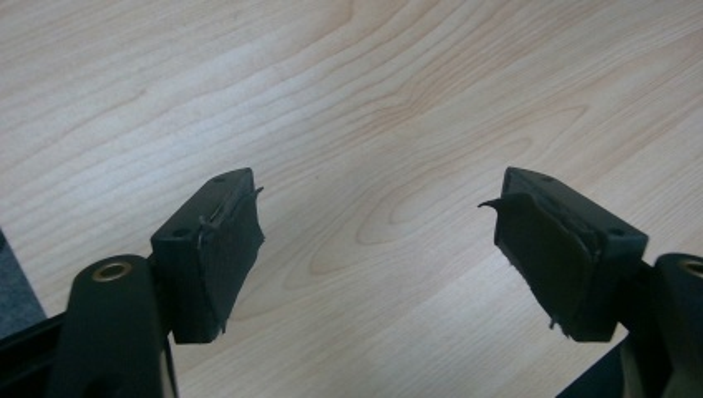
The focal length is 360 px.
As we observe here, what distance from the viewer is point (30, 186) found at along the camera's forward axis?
179mm

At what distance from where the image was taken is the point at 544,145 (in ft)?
0.736

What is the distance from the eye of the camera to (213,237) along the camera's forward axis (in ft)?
0.252

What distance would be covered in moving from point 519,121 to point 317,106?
126 millimetres

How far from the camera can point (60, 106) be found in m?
0.188

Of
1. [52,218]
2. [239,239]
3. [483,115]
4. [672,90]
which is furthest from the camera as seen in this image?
[672,90]

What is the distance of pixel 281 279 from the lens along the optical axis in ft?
0.618

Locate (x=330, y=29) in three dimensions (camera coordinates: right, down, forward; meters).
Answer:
(-0.013, -0.103, 0.217)

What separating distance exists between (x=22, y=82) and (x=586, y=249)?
25.7 cm

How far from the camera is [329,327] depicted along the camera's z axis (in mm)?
188

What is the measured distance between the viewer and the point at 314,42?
0.214 meters

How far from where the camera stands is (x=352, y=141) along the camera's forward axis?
0.678 feet

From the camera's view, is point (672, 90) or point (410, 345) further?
point (672, 90)

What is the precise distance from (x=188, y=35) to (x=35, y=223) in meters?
0.126

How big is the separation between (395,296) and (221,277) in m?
0.131

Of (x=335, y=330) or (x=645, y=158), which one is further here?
(x=645, y=158)

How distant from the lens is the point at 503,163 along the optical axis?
0.218 m

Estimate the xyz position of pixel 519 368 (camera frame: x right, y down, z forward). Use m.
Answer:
(0.093, 0.094, 0.199)

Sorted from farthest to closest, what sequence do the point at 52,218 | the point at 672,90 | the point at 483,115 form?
the point at 672,90 > the point at 483,115 > the point at 52,218

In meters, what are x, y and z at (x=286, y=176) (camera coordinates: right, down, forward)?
(-0.036, -0.012, 0.198)

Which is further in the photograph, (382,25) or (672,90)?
(672,90)

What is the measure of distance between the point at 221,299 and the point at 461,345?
0.157 metres

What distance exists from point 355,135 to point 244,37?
0.283 feet
